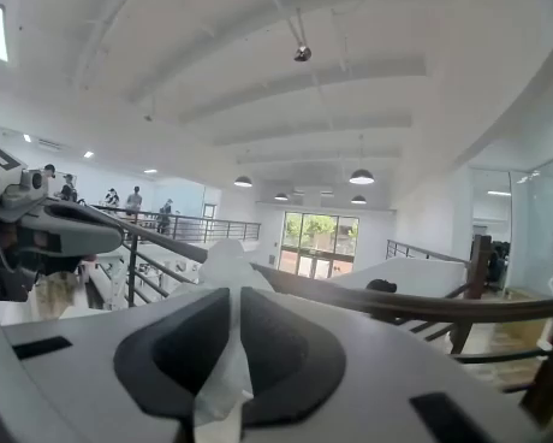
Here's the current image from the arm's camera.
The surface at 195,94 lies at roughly 3.30 m from the camera.
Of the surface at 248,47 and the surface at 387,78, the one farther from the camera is the surface at 387,78.
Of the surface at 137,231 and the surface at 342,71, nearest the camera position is the surface at 137,231.
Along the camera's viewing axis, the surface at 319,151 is 5.77 m out.
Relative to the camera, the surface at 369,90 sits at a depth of 2.93 m.
